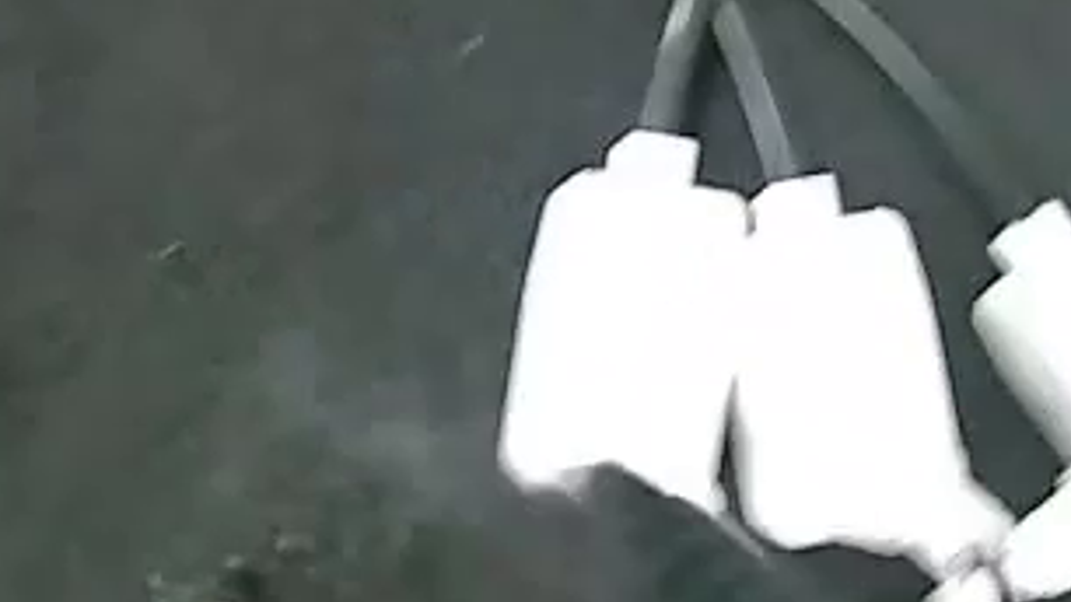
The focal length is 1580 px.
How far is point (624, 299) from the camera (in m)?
0.23
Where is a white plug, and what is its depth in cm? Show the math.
Position in the image: (631, 309)
Edges: (523, 300), (735, 327)
Size in pixels = sqrt((735 - 523)**2 + (327 - 300)**2) = 214 px
Actual size ~ 3.1 cm
Depth = focal length * actual size / size in pixels = 1580 * 3.1 / 214 = 22.9 cm
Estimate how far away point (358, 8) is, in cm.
25.5
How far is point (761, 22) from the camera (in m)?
0.26
